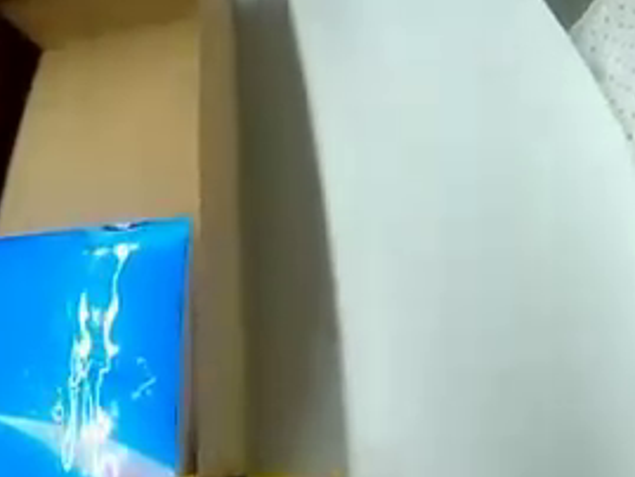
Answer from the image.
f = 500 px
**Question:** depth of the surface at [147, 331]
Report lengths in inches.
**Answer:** 5.0 in

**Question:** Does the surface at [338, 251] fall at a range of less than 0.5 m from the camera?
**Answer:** yes

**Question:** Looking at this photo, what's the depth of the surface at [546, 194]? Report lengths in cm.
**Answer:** 21.6 cm

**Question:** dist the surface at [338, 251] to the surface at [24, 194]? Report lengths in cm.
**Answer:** 15.7 cm

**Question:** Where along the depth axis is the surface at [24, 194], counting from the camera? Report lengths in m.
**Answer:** 0.216 m

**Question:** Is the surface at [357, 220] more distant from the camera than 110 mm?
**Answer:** yes

